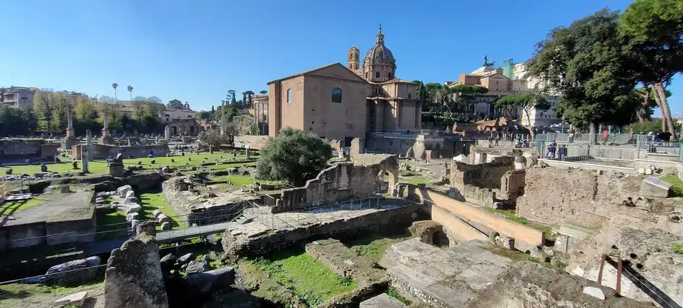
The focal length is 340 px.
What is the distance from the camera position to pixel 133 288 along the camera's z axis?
19.7 feet

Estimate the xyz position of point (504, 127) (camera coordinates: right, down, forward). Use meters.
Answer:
(25.00, -4.02, 52.22)

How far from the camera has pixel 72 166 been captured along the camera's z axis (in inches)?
1027

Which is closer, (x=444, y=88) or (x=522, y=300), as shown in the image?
(x=522, y=300)

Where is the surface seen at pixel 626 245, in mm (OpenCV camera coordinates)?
(4800, 1540, 5727)

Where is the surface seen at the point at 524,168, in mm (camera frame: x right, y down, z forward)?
(8527, 691, 15883)

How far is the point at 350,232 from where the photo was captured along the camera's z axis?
42.0 ft

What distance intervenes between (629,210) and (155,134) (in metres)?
70.3

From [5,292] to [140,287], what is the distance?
4.10m

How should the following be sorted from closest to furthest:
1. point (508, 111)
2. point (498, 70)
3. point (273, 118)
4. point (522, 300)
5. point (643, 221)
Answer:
point (522, 300), point (643, 221), point (273, 118), point (508, 111), point (498, 70)

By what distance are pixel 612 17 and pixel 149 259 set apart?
22116 millimetres

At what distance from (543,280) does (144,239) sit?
21.8 ft

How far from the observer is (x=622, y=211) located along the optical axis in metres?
8.67

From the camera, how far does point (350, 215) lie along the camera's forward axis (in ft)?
43.6

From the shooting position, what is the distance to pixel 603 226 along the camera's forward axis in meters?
8.91

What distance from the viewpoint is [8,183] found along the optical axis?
642 inches

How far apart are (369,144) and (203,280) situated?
40.9m

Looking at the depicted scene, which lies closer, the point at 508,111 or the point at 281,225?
the point at 281,225

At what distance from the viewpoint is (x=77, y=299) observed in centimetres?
668

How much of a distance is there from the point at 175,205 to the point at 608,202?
54.5 ft

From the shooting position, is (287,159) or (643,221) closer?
(643,221)

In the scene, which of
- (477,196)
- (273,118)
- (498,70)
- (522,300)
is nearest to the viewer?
(522,300)

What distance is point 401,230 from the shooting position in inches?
559
